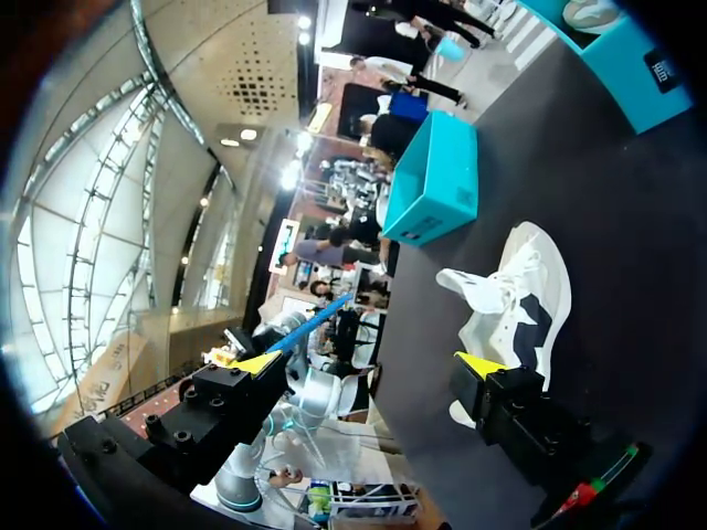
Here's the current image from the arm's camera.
Of the point at (274, 171) and the point at (424, 98), the one in front from the camera's view is the point at (424, 98).
Measured from the camera, the point at (390, 114) is 2.2 m away.
The range from the camera to the point at (400, 393) is 0.7 m.
Measured from the camera, the point at (274, 327) is 0.4 m away.
